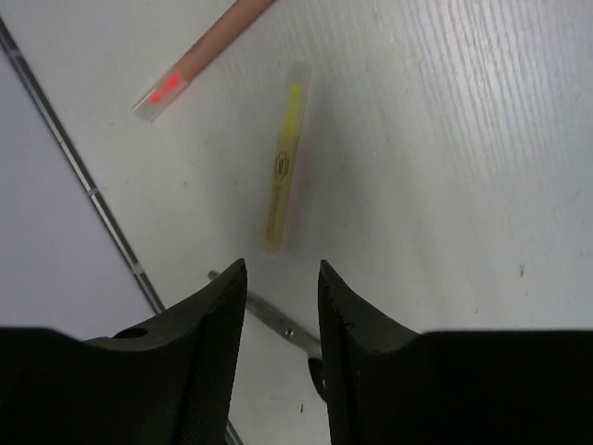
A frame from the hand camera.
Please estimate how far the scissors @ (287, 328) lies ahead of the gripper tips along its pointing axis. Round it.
In the gripper's forward direction, the gap from the tips to the scissors @ (287, 328) measures 1 in.

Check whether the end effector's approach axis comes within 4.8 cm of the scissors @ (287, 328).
nope

